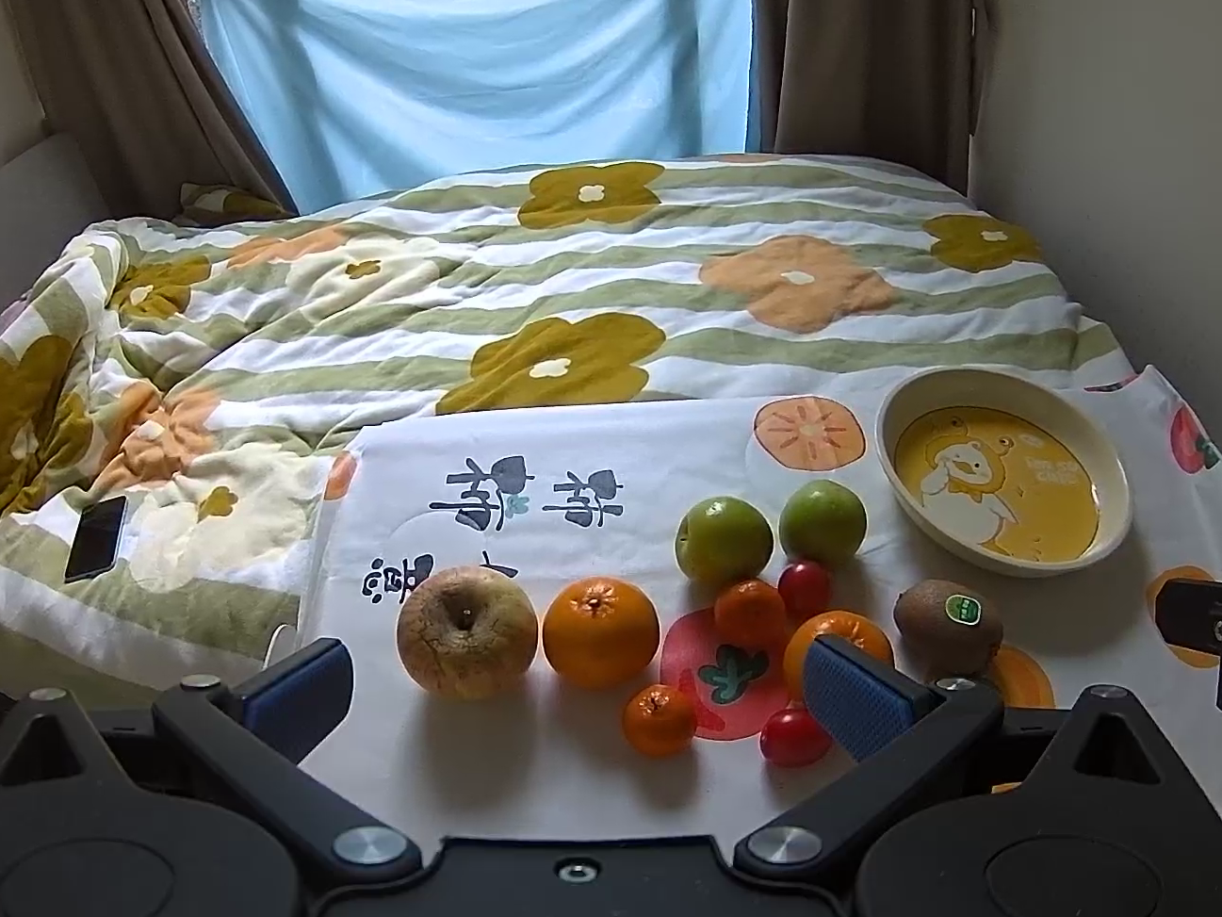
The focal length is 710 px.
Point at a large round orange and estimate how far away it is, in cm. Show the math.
Position in the image: (602, 632)
Edge pixels: (542, 633), (660, 633)
Apparent size = 660 - 542 = 118 px
True size ≈ 6.1 cm
Distance = focal length × true size / apparent size = 710 × 6.1 / 118 = 36.7 cm
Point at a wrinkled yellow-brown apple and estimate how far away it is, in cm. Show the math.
Position in the image: (468, 632)
Edge pixels: (396, 633), (538, 633)
Apparent size = 538 - 396 = 142 px
True size ≈ 7.1 cm
Distance = focal length × true size / apparent size = 710 × 7.1 / 142 = 35.5 cm
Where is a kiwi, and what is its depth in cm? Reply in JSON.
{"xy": [949, 628], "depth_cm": 33.0}
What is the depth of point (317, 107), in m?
1.43
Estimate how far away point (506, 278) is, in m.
1.06
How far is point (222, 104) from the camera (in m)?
1.33
